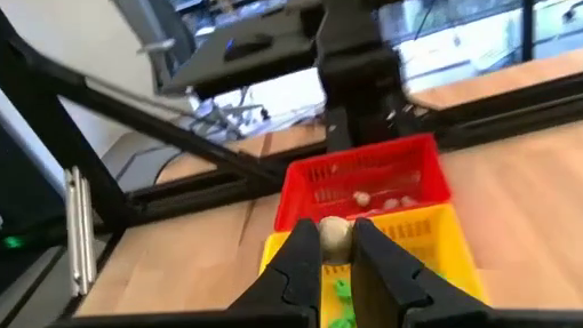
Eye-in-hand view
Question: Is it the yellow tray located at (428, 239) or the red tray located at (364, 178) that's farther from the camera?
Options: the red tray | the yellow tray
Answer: the red tray

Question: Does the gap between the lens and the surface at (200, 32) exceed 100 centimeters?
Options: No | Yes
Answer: Yes

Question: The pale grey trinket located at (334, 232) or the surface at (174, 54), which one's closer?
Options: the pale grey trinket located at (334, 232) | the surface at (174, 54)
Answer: the pale grey trinket located at (334, 232)

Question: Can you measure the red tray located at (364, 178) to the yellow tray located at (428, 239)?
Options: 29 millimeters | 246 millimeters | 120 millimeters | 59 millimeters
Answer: 120 millimeters

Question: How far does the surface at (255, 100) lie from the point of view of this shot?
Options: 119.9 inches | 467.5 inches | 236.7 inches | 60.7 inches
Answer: 119.9 inches

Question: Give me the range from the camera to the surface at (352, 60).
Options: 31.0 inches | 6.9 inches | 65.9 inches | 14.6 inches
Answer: 14.6 inches

